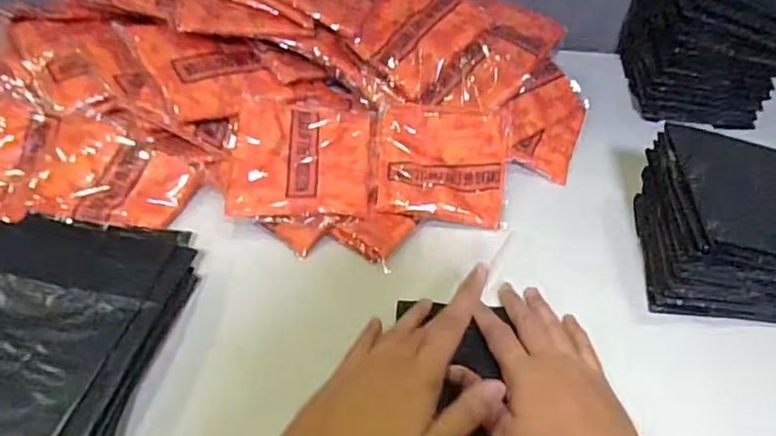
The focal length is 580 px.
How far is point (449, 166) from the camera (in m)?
0.56
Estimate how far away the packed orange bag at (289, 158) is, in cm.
54.9
